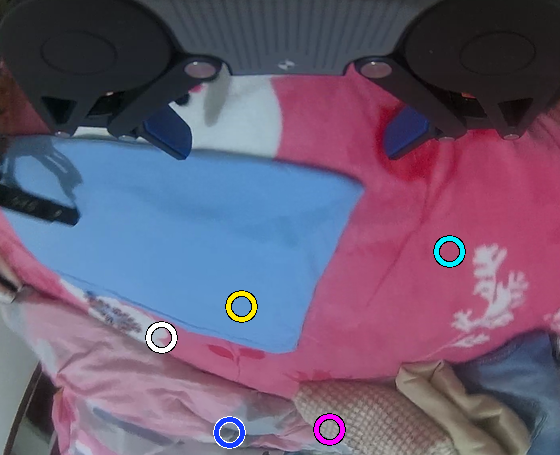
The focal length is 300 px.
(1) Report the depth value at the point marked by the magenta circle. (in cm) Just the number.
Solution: 42.0
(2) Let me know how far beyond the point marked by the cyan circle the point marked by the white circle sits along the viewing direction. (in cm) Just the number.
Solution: 31.4
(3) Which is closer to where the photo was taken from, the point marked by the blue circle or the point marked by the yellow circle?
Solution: point marked by the yellow circle
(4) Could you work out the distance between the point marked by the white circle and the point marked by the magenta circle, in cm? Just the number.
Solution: 34.7
